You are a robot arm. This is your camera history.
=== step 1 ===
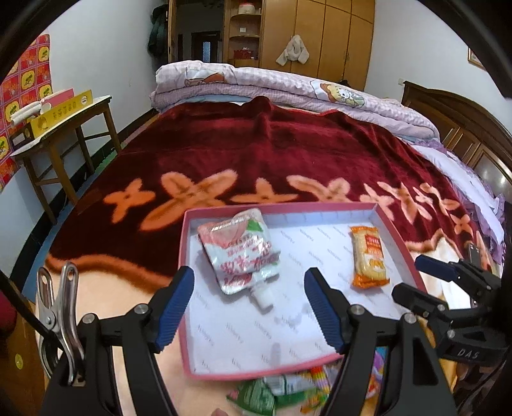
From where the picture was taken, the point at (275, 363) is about 0.140 m away.
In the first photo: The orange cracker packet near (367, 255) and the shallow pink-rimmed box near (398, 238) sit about 0.074 m from each other.
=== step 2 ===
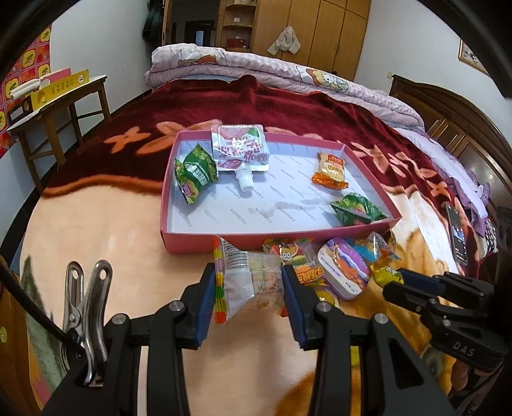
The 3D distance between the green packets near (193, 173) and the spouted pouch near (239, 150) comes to 0.070 m.
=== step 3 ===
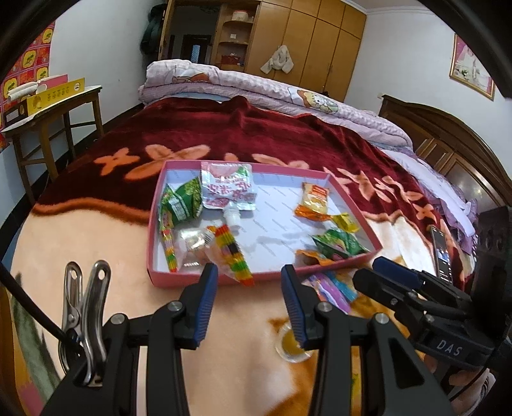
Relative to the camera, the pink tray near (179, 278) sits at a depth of 0.148 m.
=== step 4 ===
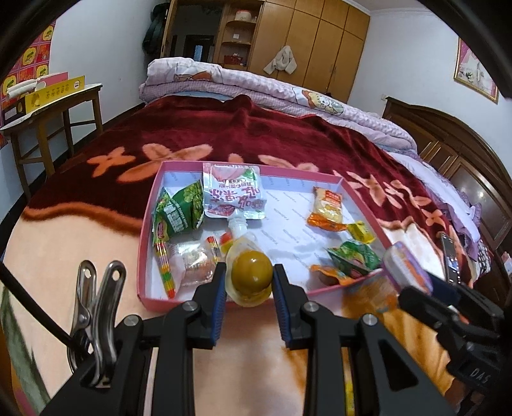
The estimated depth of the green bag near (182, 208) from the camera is 0.167 m.
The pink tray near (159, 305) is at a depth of 0.118 m.
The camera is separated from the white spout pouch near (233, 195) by 0.204 m.
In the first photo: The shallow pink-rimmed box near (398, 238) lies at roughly 0.216 m from the camera.
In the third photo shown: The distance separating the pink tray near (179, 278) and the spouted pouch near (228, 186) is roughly 0.131 m.
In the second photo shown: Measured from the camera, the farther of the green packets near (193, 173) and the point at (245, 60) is the point at (245, 60).
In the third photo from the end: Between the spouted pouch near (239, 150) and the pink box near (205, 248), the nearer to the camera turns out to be the pink box.
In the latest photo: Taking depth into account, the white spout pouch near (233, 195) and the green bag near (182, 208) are 0.059 m apart.
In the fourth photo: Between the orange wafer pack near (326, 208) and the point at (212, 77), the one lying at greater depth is the point at (212, 77).
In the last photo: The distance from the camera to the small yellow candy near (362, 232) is 0.225 m.
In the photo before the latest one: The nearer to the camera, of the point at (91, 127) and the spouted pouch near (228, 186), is the spouted pouch near (228, 186).
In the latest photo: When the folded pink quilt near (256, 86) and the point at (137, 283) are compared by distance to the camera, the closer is the point at (137, 283).
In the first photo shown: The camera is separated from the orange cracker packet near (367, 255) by 0.199 m.
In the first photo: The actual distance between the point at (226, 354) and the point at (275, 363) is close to 0.045 m.
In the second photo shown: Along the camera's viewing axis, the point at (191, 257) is 0.164 m out.
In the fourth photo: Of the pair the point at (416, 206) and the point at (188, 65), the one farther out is the point at (188, 65).
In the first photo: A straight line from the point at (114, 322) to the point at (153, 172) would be 0.317 m long.
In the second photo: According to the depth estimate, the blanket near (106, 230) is 0.166 m from the camera.
